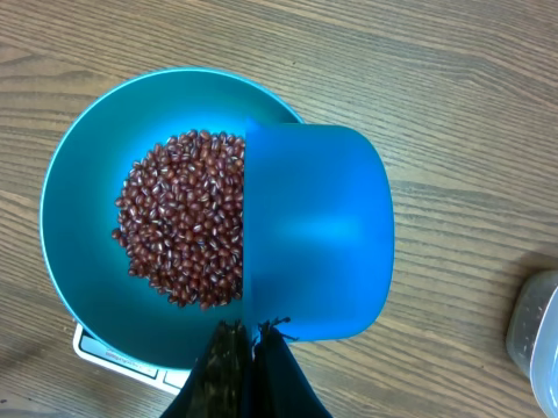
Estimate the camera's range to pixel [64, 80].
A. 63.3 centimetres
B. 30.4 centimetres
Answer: B
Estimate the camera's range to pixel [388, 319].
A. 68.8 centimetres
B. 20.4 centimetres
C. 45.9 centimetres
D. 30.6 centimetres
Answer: D
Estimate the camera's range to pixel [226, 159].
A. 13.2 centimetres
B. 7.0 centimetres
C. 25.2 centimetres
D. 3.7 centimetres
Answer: C
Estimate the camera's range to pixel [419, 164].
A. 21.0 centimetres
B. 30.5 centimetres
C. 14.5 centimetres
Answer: B
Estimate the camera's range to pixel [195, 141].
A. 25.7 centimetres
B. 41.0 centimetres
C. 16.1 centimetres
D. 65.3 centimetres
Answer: A
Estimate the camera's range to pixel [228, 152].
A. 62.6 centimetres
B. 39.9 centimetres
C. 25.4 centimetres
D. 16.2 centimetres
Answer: C
